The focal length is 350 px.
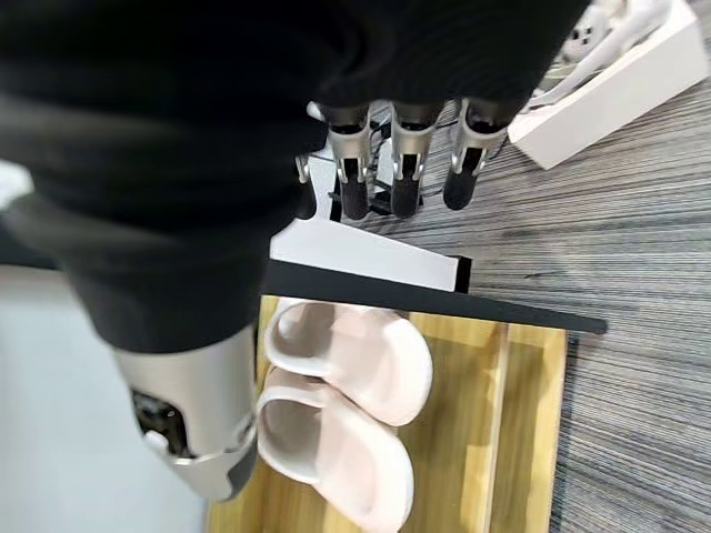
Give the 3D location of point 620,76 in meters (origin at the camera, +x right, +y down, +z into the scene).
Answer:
(0.381, -0.283, 0.470)

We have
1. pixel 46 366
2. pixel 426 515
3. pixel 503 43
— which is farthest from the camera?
pixel 426 515

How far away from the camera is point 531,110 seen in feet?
1.788

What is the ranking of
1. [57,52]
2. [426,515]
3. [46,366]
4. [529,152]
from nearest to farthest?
[57,52] < [46,366] < [426,515] < [529,152]

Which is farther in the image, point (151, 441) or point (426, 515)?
point (426, 515)

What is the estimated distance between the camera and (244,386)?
67 millimetres

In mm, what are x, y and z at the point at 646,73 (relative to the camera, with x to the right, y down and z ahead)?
(419, -288, 470)

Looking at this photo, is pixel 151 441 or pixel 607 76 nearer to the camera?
pixel 151 441

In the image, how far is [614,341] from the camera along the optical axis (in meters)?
0.541

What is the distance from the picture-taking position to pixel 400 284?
0.308m

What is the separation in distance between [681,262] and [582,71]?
11.94 inches

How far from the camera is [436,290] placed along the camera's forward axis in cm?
33.3

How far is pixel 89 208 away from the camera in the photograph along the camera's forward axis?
0.043 m

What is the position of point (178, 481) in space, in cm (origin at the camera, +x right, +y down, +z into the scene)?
(-18.9, 23.1, 40.5)

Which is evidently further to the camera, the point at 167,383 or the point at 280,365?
the point at 280,365

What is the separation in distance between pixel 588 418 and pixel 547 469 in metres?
0.107

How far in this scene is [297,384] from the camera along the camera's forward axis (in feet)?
1.140

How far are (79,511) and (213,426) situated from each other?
1.405 feet

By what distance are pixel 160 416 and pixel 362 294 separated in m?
0.228

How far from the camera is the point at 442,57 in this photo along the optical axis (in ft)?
0.185

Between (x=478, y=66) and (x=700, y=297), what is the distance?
0.626 meters

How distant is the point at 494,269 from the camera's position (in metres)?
0.714

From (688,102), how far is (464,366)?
513mm
